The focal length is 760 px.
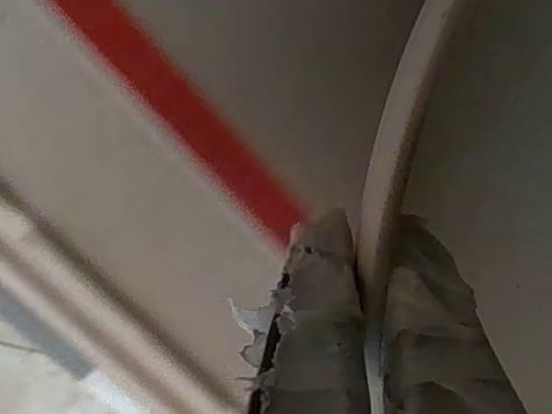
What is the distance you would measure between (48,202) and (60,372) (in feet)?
1.539

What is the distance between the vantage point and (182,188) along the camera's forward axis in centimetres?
25.5

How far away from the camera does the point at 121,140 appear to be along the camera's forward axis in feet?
0.801

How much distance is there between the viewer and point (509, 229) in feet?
0.587

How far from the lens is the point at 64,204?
0.241m

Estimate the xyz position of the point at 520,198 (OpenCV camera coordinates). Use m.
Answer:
(0.058, -0.002, 0.178)

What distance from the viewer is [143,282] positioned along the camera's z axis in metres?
0.255

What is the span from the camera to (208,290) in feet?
0.869

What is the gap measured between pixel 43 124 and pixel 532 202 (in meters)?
0.145

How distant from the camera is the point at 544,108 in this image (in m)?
0.173

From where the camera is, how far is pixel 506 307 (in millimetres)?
182

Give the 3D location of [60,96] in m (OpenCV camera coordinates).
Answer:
(-0.065, -0.033, 0.235)

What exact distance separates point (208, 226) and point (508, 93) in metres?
0.125

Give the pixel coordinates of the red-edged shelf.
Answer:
(114, 31)
